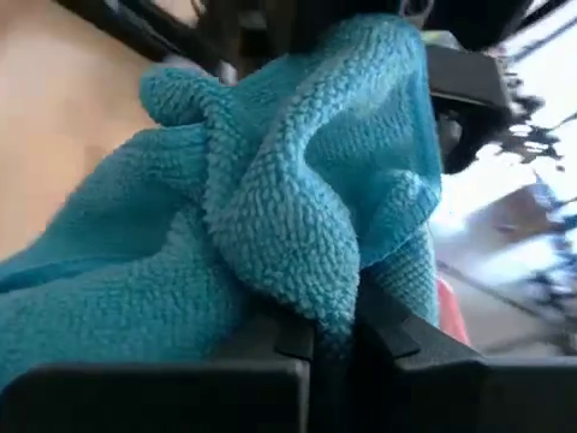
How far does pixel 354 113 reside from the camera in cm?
9.0

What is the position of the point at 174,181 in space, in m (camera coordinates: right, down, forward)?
(-0.027, -0.009, 0.094)

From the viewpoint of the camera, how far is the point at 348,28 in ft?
0.31

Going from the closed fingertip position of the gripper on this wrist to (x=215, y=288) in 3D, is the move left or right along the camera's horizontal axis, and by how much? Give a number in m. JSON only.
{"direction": "left", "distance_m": 0.027}

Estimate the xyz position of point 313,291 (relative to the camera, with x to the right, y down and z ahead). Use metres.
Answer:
(0.005, 0.015, 0.075)

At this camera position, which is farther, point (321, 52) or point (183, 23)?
point (183, 23)

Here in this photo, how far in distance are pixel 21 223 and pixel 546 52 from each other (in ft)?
10.64

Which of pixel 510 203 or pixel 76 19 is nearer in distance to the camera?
pixel 76 19

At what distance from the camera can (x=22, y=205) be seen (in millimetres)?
250

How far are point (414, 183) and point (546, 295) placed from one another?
3680 mm

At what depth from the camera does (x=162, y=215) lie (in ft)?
0.32

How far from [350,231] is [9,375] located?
0.232 ft

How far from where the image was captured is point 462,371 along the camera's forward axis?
0.125ft

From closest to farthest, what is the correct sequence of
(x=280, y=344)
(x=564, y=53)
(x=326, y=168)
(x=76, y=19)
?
(x=280, y=344) → (x=326, y=168) → (x=76, y=19) → (x=564, y=53)

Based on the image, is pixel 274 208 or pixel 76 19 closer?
pixel 274 208

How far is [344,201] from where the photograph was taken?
0.09 meters

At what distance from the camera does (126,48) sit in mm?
391

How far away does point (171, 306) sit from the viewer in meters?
0.08

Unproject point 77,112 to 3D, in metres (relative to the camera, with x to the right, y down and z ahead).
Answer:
(-0.169, -0.083, 0.313)

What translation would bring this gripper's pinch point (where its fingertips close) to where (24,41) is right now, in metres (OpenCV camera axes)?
(-0.223, -0.159, 0.203)

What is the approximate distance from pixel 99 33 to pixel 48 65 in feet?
0.26

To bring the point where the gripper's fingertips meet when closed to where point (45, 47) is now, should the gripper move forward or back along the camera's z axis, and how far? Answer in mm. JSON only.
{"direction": "forward", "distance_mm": 214}

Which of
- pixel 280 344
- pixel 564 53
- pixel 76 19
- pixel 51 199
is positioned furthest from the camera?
pixel 564 53

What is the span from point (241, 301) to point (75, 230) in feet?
0.16

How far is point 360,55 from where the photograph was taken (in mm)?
87

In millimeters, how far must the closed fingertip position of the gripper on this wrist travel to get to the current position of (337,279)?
34

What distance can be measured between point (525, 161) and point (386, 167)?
132.59 inches
